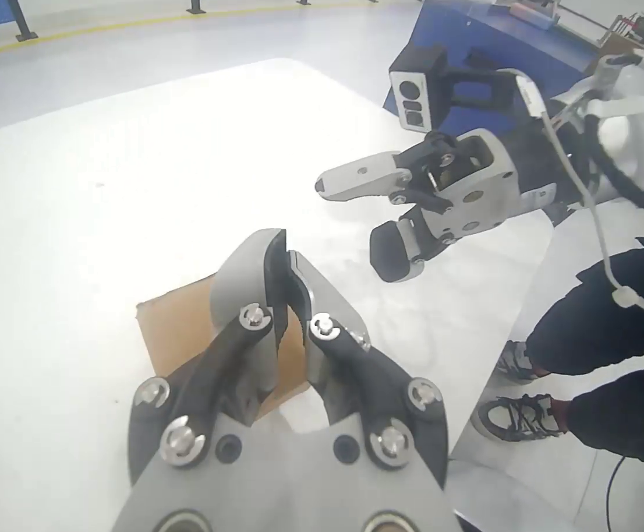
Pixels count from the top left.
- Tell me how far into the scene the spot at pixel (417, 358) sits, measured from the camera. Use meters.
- 0.259m
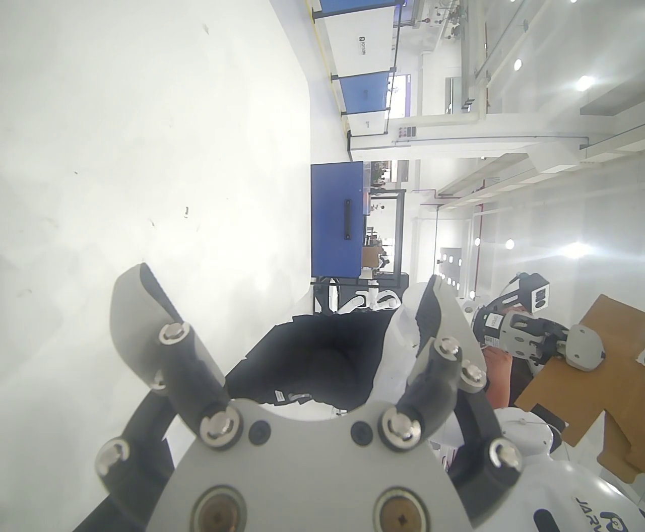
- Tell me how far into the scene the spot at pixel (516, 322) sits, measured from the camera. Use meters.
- 0.343m
